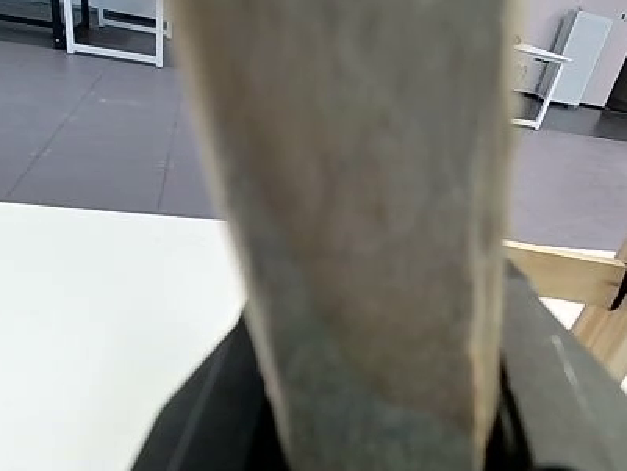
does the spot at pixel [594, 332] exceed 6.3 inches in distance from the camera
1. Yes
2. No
1
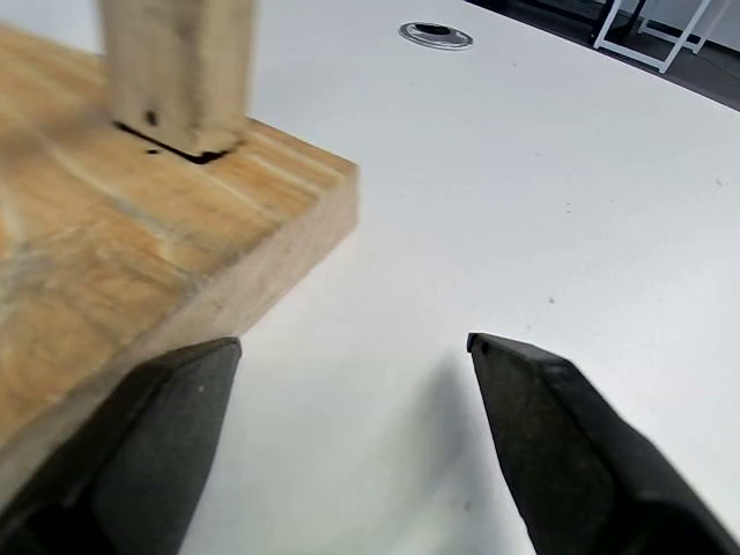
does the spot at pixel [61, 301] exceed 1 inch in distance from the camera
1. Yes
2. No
1
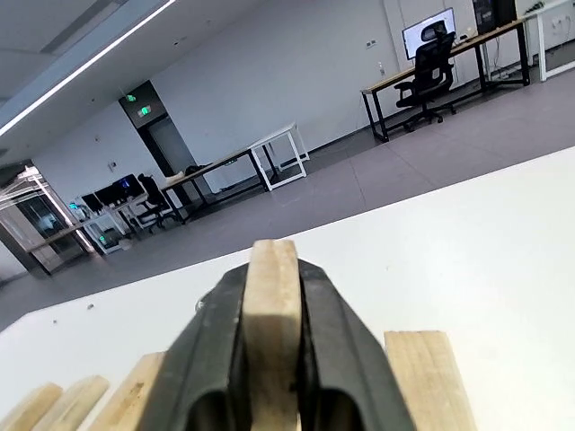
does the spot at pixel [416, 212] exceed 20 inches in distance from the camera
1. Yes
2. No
2
